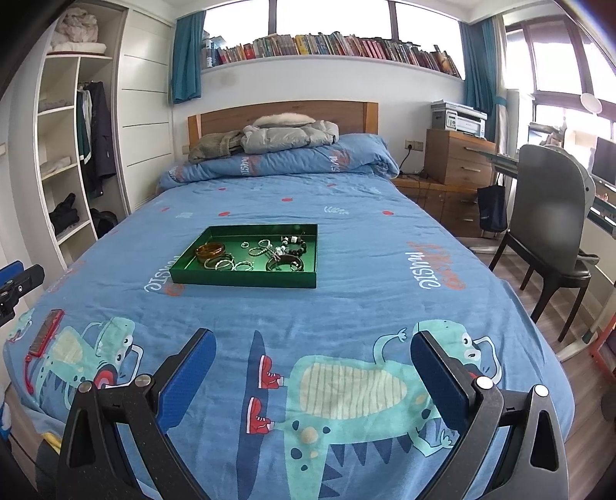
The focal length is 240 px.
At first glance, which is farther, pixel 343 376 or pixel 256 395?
pixel 343 376

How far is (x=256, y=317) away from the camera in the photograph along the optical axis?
35.8 centimetres

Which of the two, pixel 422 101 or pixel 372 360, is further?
pixel 422 101

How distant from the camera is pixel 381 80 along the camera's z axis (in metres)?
1.45

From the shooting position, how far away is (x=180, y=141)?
5.569 ft

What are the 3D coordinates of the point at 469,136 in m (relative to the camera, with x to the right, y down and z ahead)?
(1.154, -0.936, 1.300)

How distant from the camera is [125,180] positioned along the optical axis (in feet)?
3.88

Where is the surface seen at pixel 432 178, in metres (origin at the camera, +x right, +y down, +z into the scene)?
(0.950, -0.674, 1.653)

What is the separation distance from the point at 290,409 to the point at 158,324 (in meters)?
0.27

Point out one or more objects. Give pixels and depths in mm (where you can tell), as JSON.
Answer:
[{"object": "red flat case", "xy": [44, 334]}, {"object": "dark bracelet", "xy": [285, 260]}, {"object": "chair", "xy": [551, 239]}, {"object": "green tray", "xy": [246, 280], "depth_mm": 421}]

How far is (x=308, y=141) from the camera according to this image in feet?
4.27

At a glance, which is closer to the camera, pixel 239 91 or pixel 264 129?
pixel 264 129

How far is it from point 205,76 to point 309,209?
178.0 cm

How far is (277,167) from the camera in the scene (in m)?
1.33

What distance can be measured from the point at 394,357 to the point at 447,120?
5.998ft

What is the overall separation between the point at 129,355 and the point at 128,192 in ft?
5.00

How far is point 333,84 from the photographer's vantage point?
149.0cm

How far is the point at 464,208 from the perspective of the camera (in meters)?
1.59
